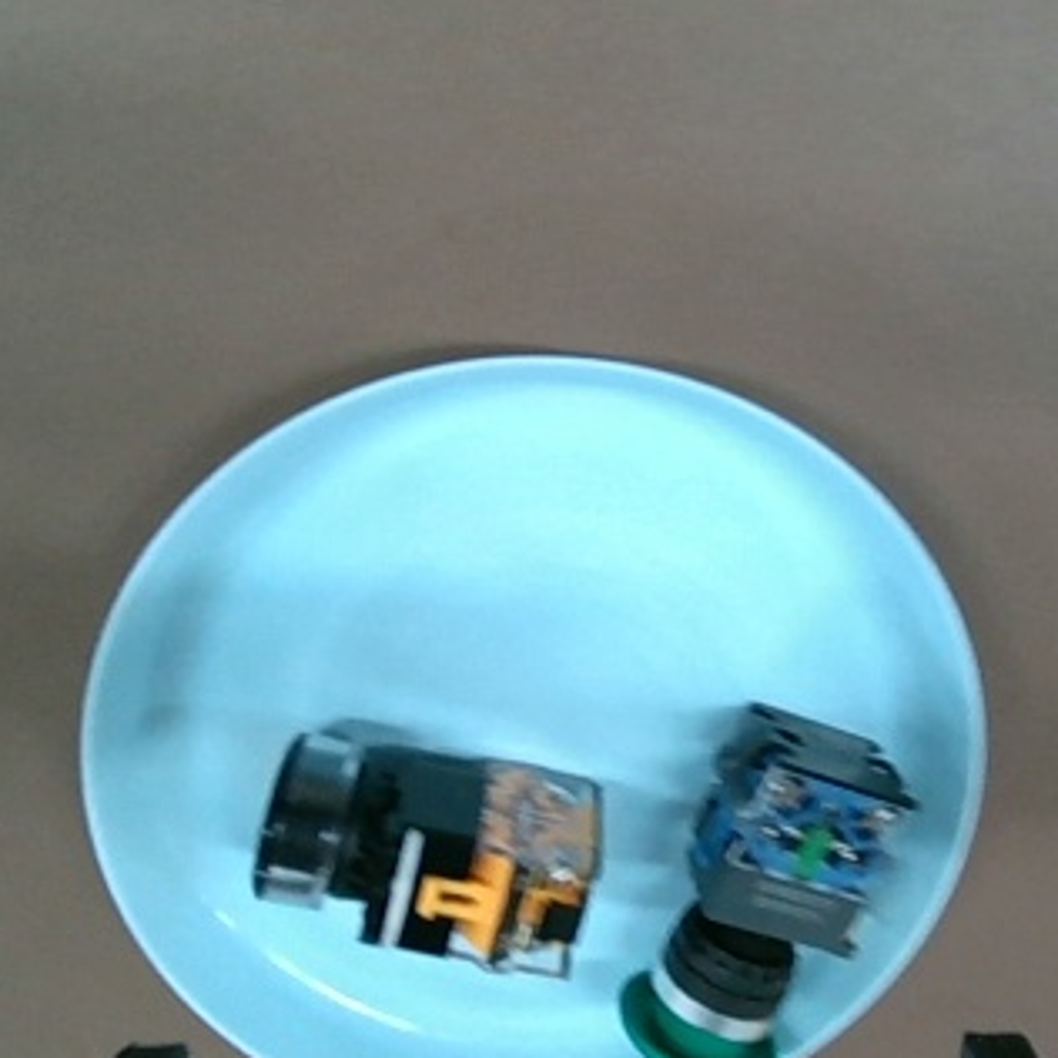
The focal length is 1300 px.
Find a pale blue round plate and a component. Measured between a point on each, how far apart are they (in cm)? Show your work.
Pale blue round plate: at (547, 560), depth: about 27.0 cm
Component: at (467, 858), depth: about 25.3 cm
Offset in the image plane: about 6.0 cm
Depth offset = 27.0 - 25.3 = 1.7 cm
Straight-line distance = sqrt(offset in the image plane^2 + depth offset^2) = sqrt(6.0^2 + 1.7^2) = 6.2 cm
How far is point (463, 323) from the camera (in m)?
0.253
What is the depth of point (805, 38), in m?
0.239
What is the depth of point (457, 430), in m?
0.257
